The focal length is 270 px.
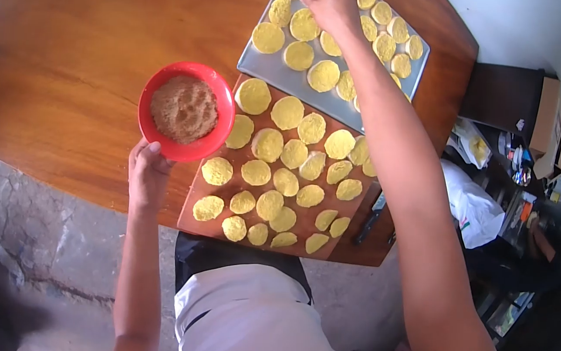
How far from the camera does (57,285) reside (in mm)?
1220

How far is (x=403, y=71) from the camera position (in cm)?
60.5

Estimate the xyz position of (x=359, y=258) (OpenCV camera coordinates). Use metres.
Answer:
(0.261, 0.275, 0.832)

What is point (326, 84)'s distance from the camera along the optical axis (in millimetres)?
538

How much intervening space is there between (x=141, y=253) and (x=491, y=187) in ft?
8.23

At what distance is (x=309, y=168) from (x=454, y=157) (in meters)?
1.71

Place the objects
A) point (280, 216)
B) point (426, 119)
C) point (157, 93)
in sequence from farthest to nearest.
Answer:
1. point (426, 119)
2. point (280, 216)
3. point (157, 93)

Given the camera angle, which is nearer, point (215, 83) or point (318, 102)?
point (215, 83)

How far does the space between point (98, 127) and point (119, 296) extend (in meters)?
0.30

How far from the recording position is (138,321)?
319 mm

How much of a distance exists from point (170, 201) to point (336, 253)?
1.644 feet

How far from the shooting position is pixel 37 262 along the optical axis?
1.11 meters

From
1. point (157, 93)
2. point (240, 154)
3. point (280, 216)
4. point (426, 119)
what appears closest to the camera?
point (157, 93)

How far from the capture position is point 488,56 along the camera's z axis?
0.76 metres

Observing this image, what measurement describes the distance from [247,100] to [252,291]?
354 millimetres

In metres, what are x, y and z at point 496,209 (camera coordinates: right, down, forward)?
(1.355, 0.237, 1.268)

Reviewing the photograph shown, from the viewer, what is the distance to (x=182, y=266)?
0.54 meters

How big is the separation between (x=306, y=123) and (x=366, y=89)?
0.22 meters

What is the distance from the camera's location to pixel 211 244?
0.57 m

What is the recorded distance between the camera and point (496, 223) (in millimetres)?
1299

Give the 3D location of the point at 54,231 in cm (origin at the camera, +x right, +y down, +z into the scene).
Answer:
(-130.3, 35.2, 111.9)

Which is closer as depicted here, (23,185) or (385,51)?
(385,51)

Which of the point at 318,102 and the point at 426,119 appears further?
the point at 426,119
